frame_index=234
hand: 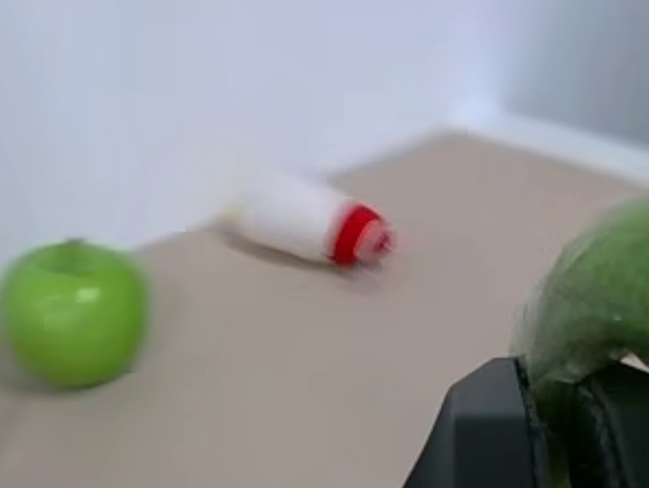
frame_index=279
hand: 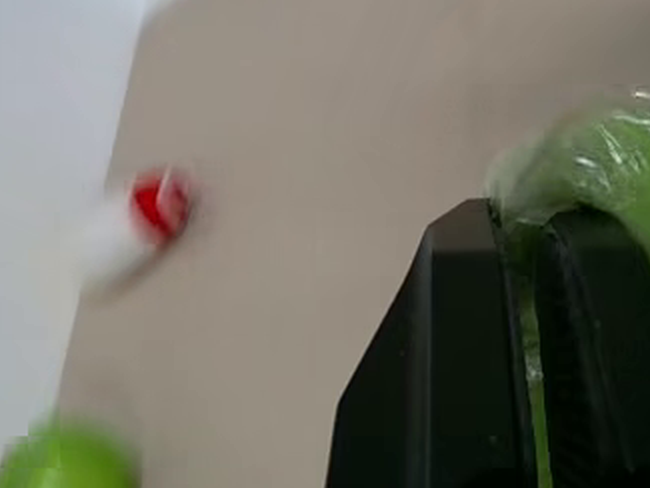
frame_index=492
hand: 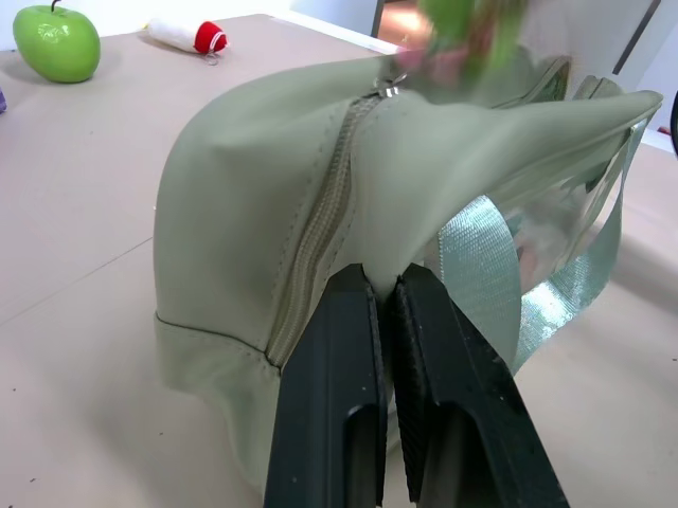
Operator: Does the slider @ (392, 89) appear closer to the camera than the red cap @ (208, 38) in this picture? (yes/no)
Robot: yes
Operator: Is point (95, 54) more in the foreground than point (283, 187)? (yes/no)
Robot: no
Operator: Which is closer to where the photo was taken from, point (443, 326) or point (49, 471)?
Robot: point (443, 326)
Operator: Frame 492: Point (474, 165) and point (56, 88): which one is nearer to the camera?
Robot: point (474, 165)
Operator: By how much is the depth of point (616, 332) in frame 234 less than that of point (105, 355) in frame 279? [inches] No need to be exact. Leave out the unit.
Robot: 20
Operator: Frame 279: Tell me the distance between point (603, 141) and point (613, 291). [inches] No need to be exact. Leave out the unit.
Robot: 1
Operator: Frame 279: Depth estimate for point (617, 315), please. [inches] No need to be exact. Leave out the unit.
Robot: 3
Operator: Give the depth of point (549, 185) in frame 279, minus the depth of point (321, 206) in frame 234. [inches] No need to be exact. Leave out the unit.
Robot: -19
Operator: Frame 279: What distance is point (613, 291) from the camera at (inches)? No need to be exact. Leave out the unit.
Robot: 3
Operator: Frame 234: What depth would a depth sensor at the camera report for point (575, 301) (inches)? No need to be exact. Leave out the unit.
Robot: 3
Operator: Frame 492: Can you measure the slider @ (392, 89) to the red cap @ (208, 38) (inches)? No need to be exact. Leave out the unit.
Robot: 20
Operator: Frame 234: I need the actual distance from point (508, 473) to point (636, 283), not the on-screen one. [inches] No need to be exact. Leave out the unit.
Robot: 1
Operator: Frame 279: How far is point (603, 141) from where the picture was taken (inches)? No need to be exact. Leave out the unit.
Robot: 3
